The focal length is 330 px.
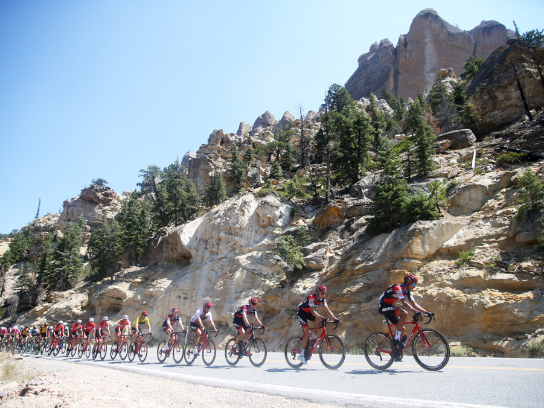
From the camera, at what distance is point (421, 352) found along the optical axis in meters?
7.00

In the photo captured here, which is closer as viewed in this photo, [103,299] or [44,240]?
[103,299]

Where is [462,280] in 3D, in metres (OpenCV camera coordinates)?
(8.50, 3.43, 14.57)

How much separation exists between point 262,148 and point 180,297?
30478 millimetres

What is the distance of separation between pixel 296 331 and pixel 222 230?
43.3 ft

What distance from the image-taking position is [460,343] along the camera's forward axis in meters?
13.2

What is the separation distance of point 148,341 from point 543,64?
44.9 m

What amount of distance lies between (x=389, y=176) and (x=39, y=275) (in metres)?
50.9

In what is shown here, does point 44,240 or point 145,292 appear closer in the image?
point 145,292

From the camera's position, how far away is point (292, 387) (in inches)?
237

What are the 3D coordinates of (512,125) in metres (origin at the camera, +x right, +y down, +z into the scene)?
(20.81, -6.76, 28.26)

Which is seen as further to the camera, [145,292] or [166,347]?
[145,292]

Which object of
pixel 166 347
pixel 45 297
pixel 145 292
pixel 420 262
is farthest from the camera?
pixel 45 297

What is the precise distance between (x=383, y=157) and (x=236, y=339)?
61.5 feet

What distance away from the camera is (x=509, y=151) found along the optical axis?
74.1 ft

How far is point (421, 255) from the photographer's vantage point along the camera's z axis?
16.8 meters

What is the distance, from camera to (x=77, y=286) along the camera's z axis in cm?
4576

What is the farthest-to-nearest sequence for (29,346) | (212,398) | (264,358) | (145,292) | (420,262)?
(145,292) → (29,346) → (420,262) → (264,358) → (212,398)

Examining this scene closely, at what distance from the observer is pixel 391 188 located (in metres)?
20.7

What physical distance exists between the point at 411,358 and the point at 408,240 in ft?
30.0

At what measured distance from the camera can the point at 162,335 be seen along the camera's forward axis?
28.1 meters

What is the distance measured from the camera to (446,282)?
14.9 m

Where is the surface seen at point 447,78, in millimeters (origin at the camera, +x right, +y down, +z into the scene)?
(33495, -23906, 62281)
